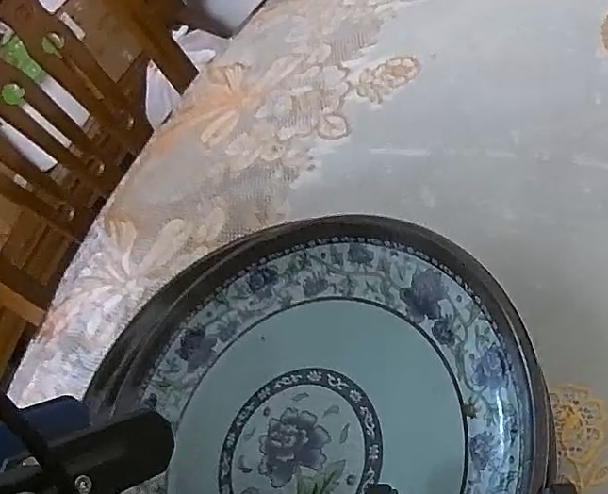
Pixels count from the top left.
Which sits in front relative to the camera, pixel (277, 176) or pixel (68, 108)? Pixel (277, 176) is nearer the lens.
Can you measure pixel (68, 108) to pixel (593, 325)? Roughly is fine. About 65 cm, straight-line.
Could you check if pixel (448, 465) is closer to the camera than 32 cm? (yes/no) Yes
